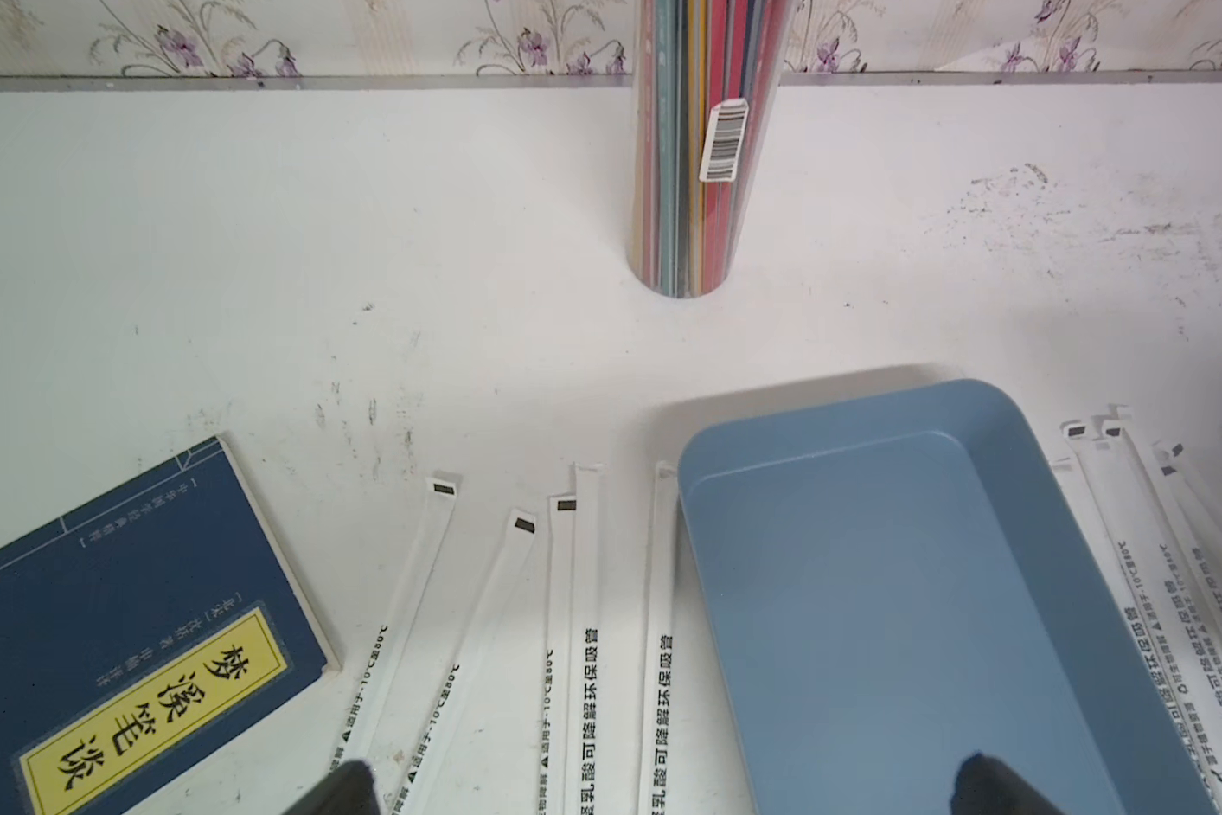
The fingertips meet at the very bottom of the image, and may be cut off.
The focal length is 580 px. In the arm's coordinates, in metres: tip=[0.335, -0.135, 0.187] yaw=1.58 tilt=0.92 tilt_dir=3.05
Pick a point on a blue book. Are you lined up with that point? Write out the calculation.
Blue book: at (67, 666)
Going straight down, the gripper lands at: (632, 767)
Offset right in the picture ≈ -0.234 m
Offset up in the picture ≈ 0.036 m
Picture right, in the arm's axes = (cos(yaw), sin(yaw)) = (cos(1.58), sin(1.58)) = (-0.009, 1.000)
Picture up, in the arm's axes = (-sin(yaw), cos(yaw)) = (-1.000, -0.009)
Move = offset right × picture right + offset up × picture up = -0.234 × (-0.009, 1.000) + 0.036 × (-1.000, -0.009) = (-0.034, -0.234) m
Goal = tip + move = (0.335, -0.135) + (-0.034, -0.234) = (0.301, -0.369) m
Distance to move = √((-0.034)² + (-0.234)²) = 0.236 m
Lined up (within 0.02 m)? 0.236 ≥ 0.02, so no
